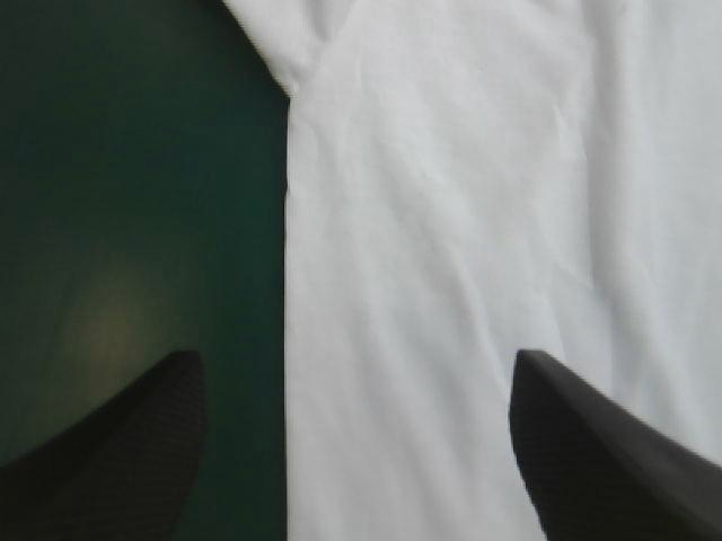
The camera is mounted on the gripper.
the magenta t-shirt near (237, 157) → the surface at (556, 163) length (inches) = Not in this picture
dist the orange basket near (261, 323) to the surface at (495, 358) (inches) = No orange basket visible
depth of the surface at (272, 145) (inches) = 10
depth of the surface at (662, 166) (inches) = 9
